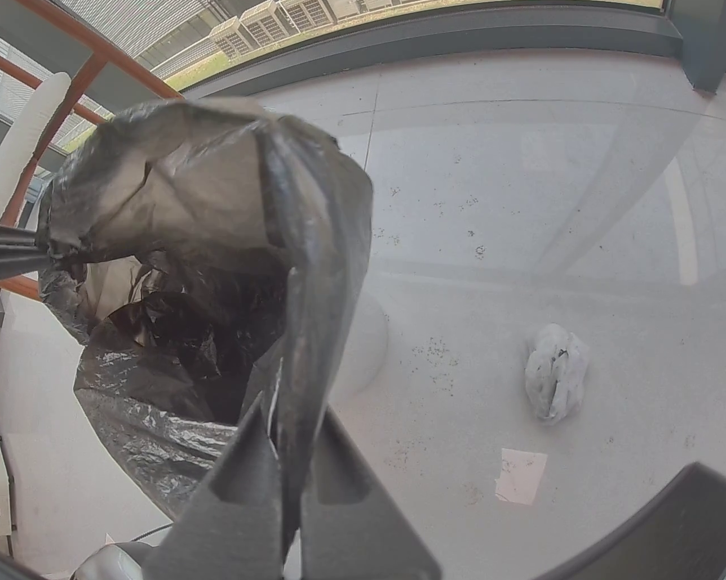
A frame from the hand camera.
- lens-to-point (401, 227) distance (centimetres): 45.2
- lens-to-point (510, 23) distance (centimetres): 38.9
- lens-to-point (371, 334) distance (centimetres): 42.2
- lens-to-point (475, 440) distance (centimetres): 36.5
